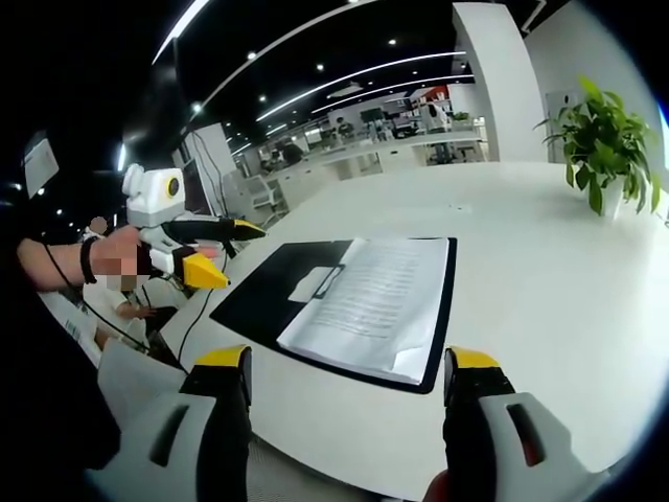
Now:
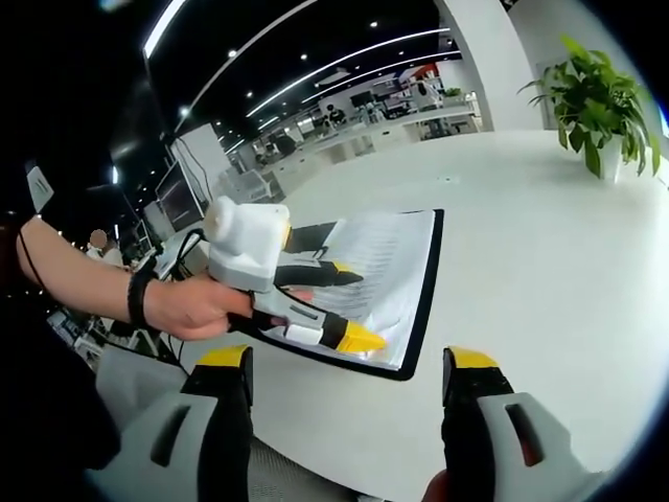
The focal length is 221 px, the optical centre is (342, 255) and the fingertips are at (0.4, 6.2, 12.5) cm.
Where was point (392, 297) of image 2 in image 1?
[417, 321]
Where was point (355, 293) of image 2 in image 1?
[377, 312]
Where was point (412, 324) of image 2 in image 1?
[431, 343]
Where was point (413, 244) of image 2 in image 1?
[431, 270]
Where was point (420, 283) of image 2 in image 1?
[437, 306]
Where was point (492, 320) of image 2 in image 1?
[500, 341]
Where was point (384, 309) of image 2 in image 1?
[409, 331]
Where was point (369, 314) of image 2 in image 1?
[394, 336]
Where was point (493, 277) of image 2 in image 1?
[502, 304]
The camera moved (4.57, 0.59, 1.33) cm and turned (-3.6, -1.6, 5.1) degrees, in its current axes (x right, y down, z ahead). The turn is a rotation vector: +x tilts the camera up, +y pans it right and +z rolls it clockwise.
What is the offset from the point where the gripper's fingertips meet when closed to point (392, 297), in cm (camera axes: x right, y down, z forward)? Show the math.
Same point in image 1: (417, 321)
Lens distortion: too large to triangulate
Depth by eye ~ 25.5 cm
Right of the camera ~ 6.0 cm
Down from the camera ~ 4.9 cm
Offset = (right, down, depth) - fingertips = (6.0, 4.9, 25.5) - (0.4, 6.2, 12.5) = (5.6, -1.3, 13.0) cm
Between the fingers? no
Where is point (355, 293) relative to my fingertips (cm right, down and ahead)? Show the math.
Same point in image 1: (377, 312)
Lens distortion: small
Corrected for the turn = (377, 312) rotated by (3.6, 1.6, -5.1) degrees = (387, 294)
Disparity in x = 387 - 355 = 32 px
Pixels from centre = 387 - 342 = 45 px
Depth = (focal length * move right - pixels from centre * move ahead) / disparity = (221 * 4.57 - 45 * 1.33) / 32 = (1009.97 - 59.85) / 32 = 950.12 / 32 = 29.7 cm
Right of the camera = (x - centre x) * depth / focal length = (355 - 342) * 29.7 / 221 = 1.7 cm
Down from the camera = (y - centre y) * depth / focal length = (293 - 255) * 29.7 / 221 = 5.1 cm
Offset = (right, down, depth) - fingertips = (1.7, 5.1, 29.7) - (0.4, 6.2, 12.5) = (1.3, -1.1, 17.2) cm
Between the fingers? no
